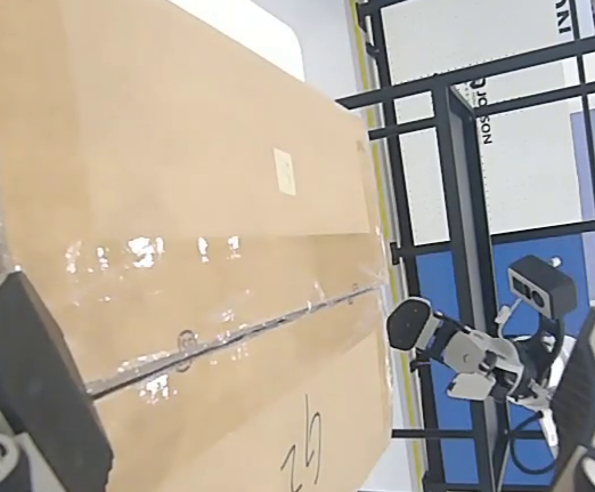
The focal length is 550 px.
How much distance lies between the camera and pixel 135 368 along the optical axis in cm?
15.2

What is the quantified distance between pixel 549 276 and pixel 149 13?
43.2 cm

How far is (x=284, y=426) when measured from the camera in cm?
23.2

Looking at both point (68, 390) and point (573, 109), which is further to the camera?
point (573, 109)

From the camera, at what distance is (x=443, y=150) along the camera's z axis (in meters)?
0.945

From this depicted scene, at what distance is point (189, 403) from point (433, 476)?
3.127 metres

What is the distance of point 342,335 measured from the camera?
312mm

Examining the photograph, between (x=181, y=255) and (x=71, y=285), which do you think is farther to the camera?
(x=181, y=255)

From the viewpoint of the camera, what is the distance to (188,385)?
173 mm

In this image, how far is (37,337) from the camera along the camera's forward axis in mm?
93

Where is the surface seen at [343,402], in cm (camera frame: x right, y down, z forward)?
(2.6, 8.9, 30.5)

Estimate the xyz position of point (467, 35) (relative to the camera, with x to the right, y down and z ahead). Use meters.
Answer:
(0.906, -1.114, 2.937)

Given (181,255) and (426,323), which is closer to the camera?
(181,255)

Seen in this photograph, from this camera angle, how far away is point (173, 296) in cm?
17.3

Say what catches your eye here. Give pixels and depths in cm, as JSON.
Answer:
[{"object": "box", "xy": [172, 175], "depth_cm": 18.0}]

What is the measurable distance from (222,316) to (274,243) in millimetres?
56

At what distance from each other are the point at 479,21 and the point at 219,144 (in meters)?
3.091

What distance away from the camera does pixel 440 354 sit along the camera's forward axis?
56.6 cm
